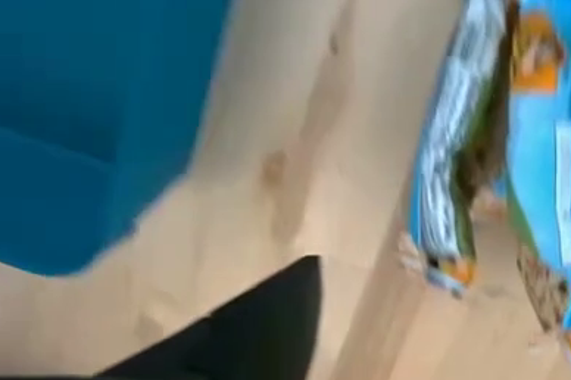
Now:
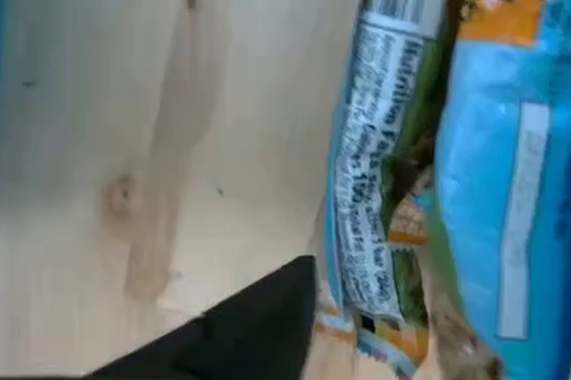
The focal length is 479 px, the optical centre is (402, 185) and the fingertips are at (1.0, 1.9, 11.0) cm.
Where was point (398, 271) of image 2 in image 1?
[457, 222]
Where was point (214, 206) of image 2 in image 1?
[335, 176]
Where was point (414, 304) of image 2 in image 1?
[467, 244]
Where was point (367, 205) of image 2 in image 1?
[441, 178]
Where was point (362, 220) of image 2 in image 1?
[437, 188]
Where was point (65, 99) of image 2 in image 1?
[248, 101]
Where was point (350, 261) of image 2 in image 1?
[428, 218]
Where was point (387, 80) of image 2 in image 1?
[459, 99]
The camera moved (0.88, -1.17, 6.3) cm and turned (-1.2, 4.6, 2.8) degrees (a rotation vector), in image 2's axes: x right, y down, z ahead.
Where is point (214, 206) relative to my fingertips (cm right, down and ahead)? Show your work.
Same point in image 1: (335, 176)
Lens distortion: small
Without the rotation = (335, 176) rotated by (1.2, -4.6, -2.8) degrees = (295, 170)
Parallax in x = 295 - 214 = 81 px
Pixels from centre = 295 - 402 = -107 px
Depth = (focal length * move right - pixels from centre * move ahead) / parallax = (479 * 0.88 - (-107) * 6.3) / 81 = (421.52 - (-674.1)) / 81 = 1095.62 / 81 = 13.5 cm
Right of the camera = (x - centre x) * depth / focal length = (214 - 402) * 13.5 / 479 = -5.3 cm
Down from the camera = (y - centre y) * depth / focal length = (206 - 185) * 13.5 / 479 = 0.6 cm
Offset = (right, down, depth) - fingertips = (-5.3, 0.6, 13.5) - (1.0, 1.9, 11.0) = (-6.3, -1.3, 2.5) cm
Would closing now pinch that exact spot? no
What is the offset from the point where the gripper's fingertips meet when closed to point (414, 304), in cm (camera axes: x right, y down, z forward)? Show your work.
Same point in image 1: (467, 244)
Lens distortion: small
Without the rotation = (467, 244) rotated by (1.2, -4.6, -2.8) degrees = (431, 231)
Parallax in y = 231 - 304 = -73 px
Pixels from centre = 231 - 185 = 46 px
Depth = (focal length * move down - pixels from centre * move ahead) / parallax = (479 * (-1.17) - 46 * 6.3) / (-73) = (-560.43 - 289.8) / (-73) = -850.23 / (-73) = 11.6 cm
Right of the camera = (x - centre x) * depth / focal length = (414 - 402) * 11.6 / 479 = 0.3 cm
Down from the camera = (y - centre y) * depth / focal length = (304 - 185) * 11.6 / 479 = 2.9 cm
Offset = (right, down, depth) - fingertips = (0.3, 2.9, 11.6) - (1.0, 1.9, 11.0) = (-0.7, 1.0, 0.6) cm
Would closing now pinch that exact spot? maybe
